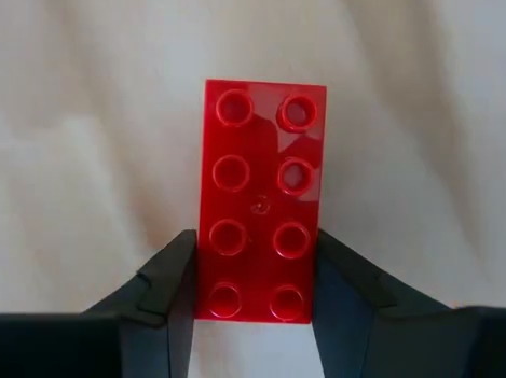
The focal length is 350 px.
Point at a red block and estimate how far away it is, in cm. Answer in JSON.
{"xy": [262, 115], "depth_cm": 8.8}
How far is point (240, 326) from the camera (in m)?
0.121
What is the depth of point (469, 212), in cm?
11.6
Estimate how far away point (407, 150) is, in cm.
11.7
